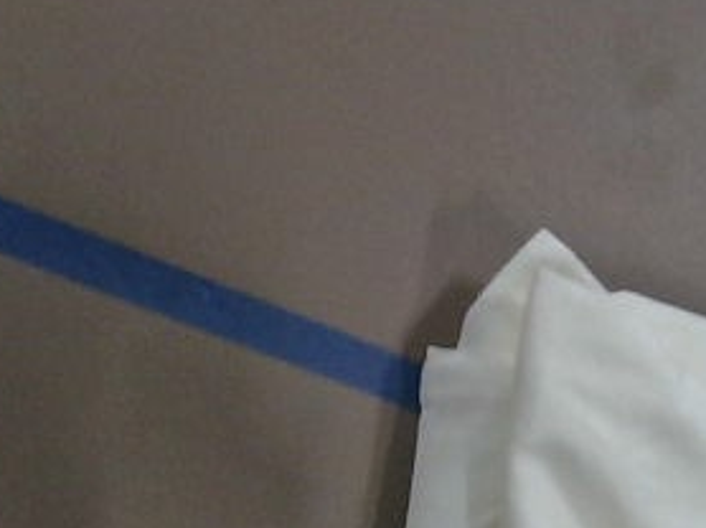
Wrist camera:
The point at column 344, row 478 appears at a camera distance of 23.5 cm.
The point at column 412, row 194 and the point at column 333, row 526 are 7.1 cm apart.
A string stretched from the point at column 344, row 478 to the point at column 445, row 283 would measure 4.6 cm.
